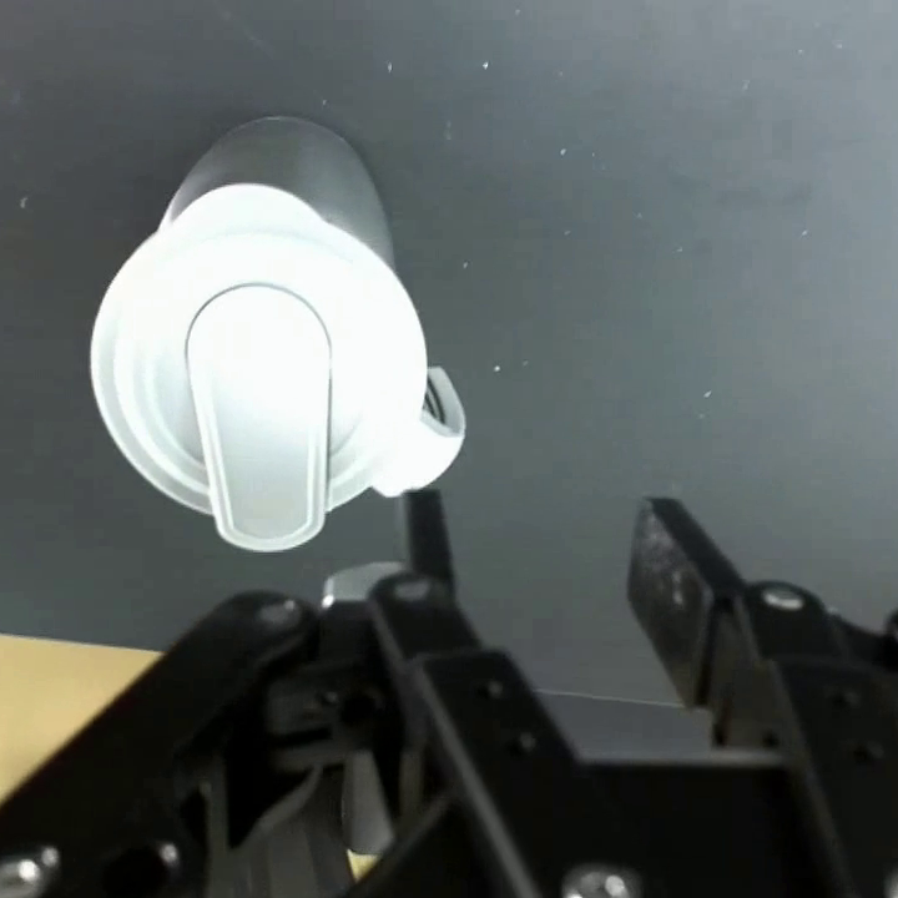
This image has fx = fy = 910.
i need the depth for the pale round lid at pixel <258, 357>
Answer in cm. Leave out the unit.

23.3

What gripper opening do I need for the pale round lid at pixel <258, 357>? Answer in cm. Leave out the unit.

8.7

